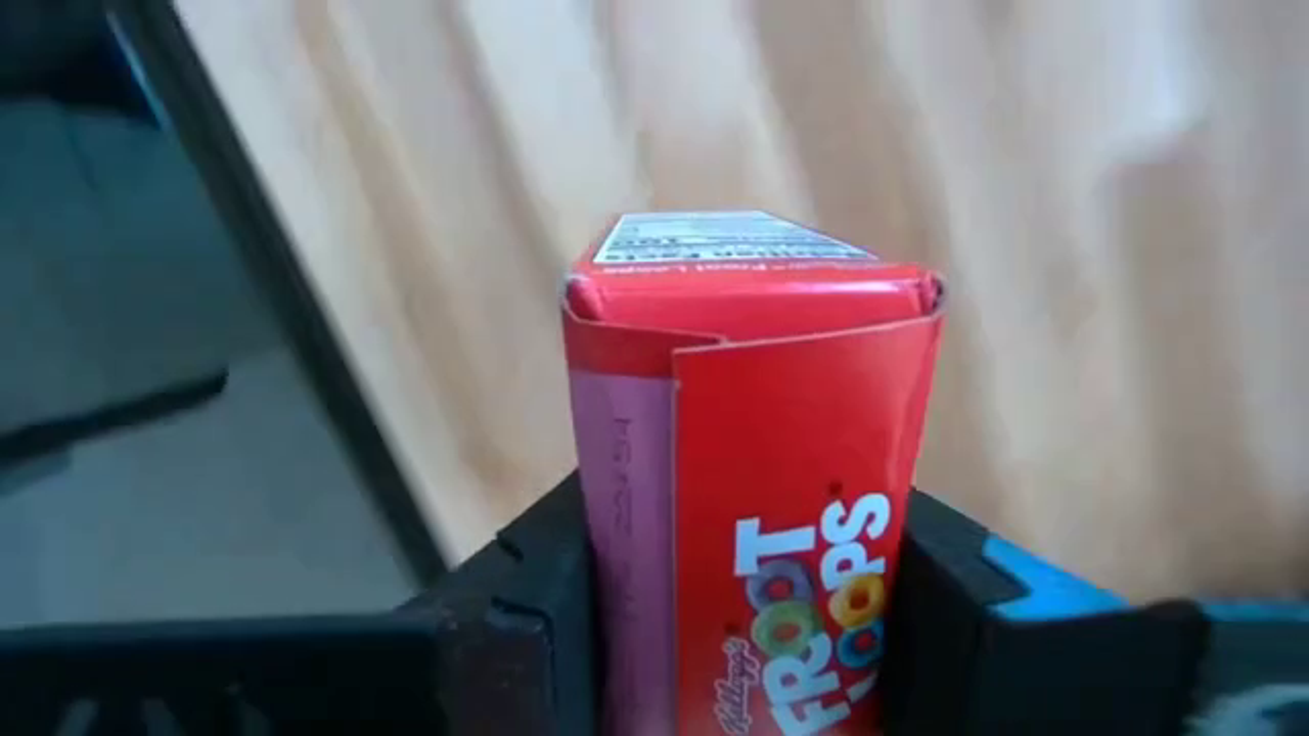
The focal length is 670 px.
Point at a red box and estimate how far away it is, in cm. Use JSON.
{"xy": [751, 338], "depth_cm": 6.1}
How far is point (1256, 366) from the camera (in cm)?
23.6
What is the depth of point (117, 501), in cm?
106.1
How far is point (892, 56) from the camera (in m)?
0.217
